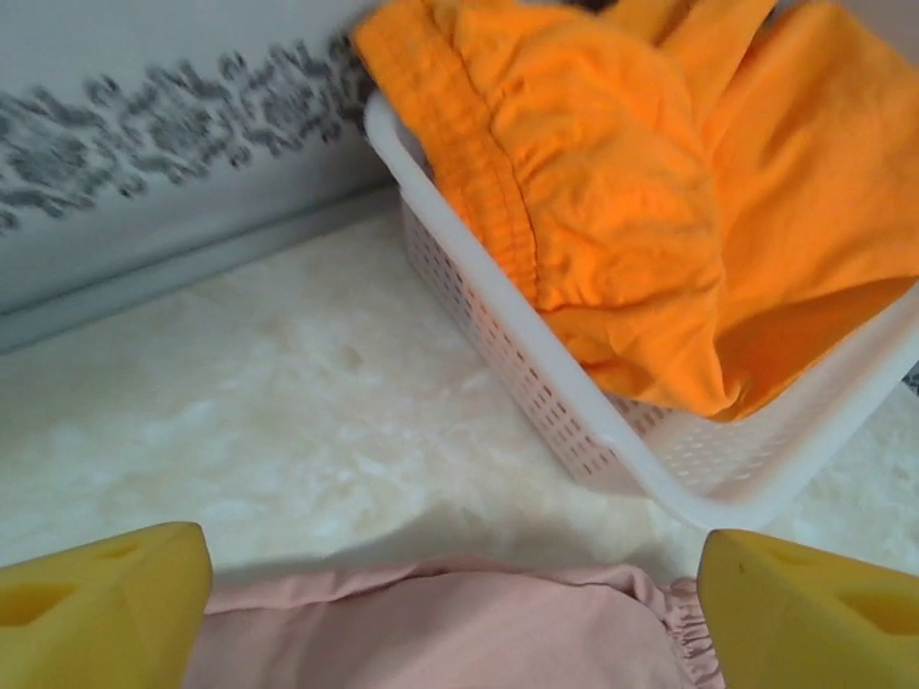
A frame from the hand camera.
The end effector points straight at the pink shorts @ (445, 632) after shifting 0 inches to the left and 6 inches down.
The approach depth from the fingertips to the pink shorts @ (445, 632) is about 4 inches.
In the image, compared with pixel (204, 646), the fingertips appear higher.
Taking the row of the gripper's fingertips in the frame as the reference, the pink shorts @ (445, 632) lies below it.
